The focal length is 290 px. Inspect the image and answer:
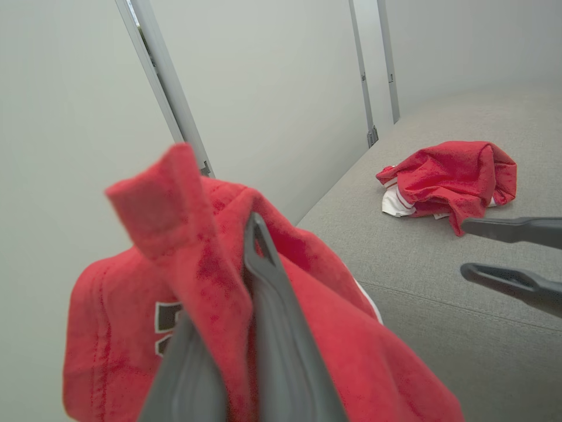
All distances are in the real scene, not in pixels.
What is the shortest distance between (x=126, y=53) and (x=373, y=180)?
604 mm

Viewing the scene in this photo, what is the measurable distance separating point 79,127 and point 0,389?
48.0 centimetres

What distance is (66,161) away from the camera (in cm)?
47.8

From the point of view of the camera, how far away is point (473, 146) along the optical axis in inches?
17.06

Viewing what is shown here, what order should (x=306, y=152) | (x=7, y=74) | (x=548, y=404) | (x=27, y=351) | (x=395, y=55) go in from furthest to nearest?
(x=395, y=55) → (x=306, y=152) → (x=27, y=351) → (x=7, y=74) → (x=548, y=404)

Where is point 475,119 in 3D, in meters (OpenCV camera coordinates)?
(0.512, -0.243, 0.790)

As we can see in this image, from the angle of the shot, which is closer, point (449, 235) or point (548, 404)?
point (548, 404)

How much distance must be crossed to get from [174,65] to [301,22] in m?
0.61

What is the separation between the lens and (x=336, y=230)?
0.56 m

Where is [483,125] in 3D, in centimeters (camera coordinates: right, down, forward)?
(50.2, -21.3, 74.5)

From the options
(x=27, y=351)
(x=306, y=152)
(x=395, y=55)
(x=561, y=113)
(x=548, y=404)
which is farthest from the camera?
(x=395, y=55)

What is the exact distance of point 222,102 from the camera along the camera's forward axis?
76.1 cm

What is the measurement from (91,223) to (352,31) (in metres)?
1.40

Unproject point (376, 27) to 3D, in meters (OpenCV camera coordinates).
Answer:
(0.445, -0.858, 1.339)

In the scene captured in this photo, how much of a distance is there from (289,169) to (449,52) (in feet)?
2.85

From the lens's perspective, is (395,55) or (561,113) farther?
(395,55)

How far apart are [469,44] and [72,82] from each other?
1.40 m

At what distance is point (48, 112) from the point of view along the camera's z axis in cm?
44.7

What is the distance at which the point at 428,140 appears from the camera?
0.77 m

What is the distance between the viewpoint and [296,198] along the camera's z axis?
1086 mm

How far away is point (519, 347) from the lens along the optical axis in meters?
0.34

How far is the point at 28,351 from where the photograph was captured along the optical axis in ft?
1.47

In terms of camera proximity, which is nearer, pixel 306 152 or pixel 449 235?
pixel 449 235
